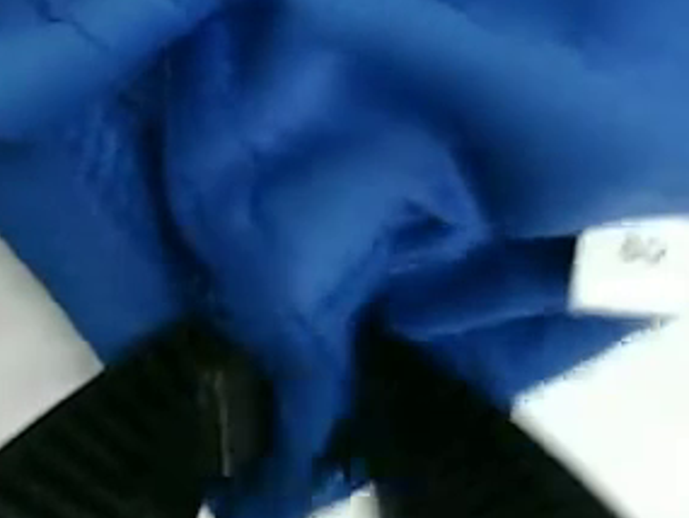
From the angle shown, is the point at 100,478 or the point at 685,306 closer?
the point at 100,478

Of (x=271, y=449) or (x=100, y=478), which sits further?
(x=271, y=449)

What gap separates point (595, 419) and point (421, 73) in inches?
2.08

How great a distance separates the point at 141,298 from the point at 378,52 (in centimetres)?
4.0

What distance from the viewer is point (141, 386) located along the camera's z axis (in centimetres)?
11.5

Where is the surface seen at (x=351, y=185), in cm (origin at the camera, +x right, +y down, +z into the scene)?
(0.1, -0.8, 12.3)

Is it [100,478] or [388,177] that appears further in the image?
[388,177]

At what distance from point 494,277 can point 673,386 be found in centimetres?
3.0

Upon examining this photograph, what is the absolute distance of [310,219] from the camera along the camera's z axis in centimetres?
12.2

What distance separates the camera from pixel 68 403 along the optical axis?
0.111 meters

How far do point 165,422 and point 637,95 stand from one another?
0.207 ft

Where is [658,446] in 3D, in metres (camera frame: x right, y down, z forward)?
(0.041, 0.024, 0.146)

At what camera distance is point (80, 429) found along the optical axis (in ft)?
0.351

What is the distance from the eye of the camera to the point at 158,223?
0.125m

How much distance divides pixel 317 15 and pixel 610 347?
0.055 m

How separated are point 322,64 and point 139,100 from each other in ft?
0.068

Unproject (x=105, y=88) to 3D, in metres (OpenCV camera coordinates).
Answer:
(-0.026, -0.018, 0.116)

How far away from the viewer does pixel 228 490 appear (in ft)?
0.429

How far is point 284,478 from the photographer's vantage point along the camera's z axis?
0.422 ft

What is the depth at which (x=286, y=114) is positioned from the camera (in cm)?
12.1

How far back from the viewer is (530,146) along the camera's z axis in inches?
4.91
